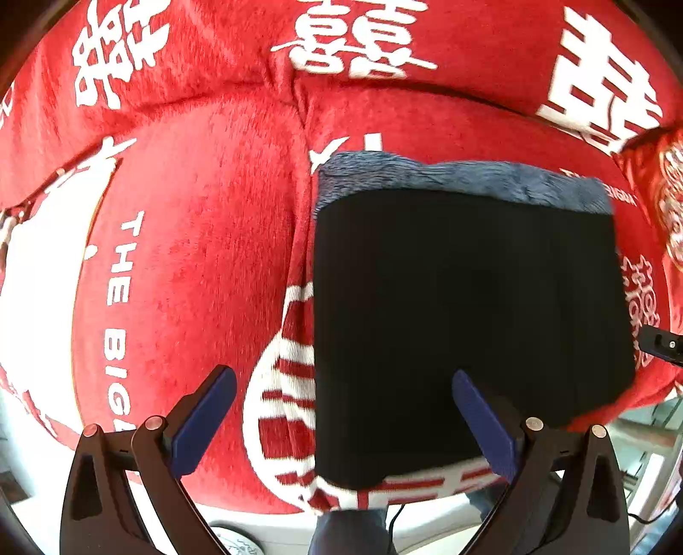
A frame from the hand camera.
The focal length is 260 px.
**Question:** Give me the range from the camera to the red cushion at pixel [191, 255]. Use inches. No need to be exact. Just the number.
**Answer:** 8

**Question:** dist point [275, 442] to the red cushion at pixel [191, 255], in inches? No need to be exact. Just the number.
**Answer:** 7

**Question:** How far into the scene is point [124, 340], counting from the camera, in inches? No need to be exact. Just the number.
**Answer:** 7

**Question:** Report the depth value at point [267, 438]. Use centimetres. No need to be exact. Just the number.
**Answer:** 20

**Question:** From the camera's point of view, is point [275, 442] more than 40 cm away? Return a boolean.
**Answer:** False

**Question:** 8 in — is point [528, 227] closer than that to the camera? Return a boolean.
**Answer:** True

